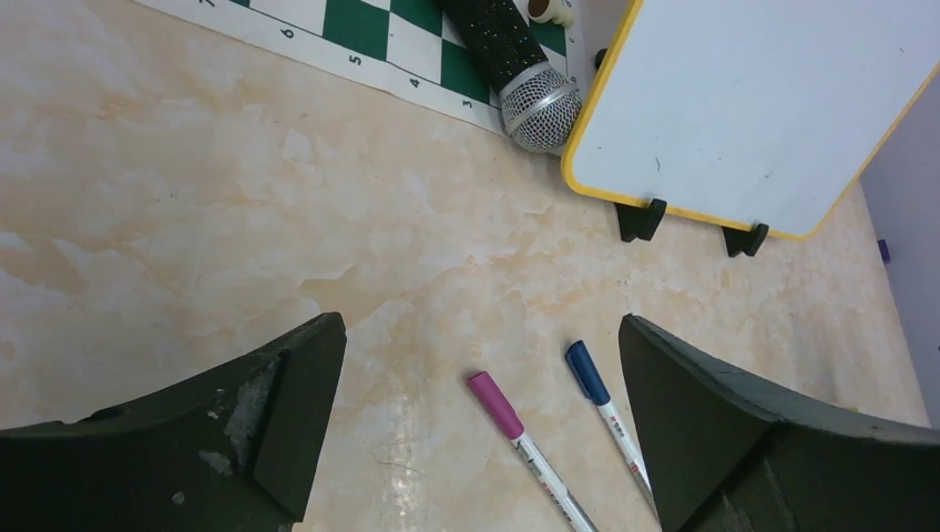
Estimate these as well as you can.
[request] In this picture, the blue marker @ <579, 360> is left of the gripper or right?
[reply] right
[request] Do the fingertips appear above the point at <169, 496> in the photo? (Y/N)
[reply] Y
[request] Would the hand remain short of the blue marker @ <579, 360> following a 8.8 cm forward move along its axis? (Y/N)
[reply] N
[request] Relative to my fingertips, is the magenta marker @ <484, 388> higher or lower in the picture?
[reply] lower
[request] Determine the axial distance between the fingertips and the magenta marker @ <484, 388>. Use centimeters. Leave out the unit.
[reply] 3.3
